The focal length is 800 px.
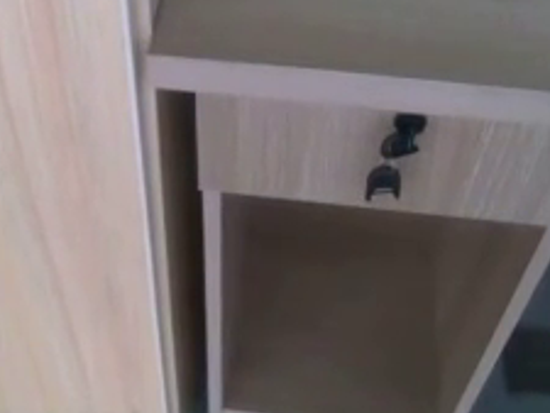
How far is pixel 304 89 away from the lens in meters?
0.51

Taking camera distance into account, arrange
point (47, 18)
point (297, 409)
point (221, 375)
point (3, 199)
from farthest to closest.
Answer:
point (297, 409)
point (221, 375)
point (3, 199)
point (47, 18)

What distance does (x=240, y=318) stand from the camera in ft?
3.39

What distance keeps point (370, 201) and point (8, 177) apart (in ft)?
0.88

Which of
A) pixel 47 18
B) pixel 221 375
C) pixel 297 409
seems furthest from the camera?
pixel 297 409

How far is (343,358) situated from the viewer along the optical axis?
1.02 m

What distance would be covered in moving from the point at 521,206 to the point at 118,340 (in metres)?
0.39

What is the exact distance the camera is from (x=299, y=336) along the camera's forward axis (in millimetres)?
1027

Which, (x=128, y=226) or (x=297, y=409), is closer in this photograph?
(x=128, y=226)

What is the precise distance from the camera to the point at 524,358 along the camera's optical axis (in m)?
1.17

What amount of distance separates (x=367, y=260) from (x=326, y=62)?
2.022 feet

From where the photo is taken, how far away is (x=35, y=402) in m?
0.88

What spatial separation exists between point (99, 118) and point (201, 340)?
453mm

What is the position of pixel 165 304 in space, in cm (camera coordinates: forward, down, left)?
(73.3, 8.9, 10.0)

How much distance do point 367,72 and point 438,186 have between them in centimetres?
12.7

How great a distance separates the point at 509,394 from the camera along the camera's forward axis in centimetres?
113.6

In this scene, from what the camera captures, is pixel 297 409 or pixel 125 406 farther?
pixel 297 409

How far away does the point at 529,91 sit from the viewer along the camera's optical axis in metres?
0.51

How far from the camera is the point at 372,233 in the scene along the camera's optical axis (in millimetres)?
1118

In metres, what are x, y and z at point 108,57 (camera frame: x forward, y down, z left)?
(0.500, -0.094, 0.105)

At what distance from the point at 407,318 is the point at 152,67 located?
640mm

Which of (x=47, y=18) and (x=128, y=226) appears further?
(x=128, y=226)

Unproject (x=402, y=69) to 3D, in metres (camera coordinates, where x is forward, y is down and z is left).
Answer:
(0.507, -0.085, -0.079)
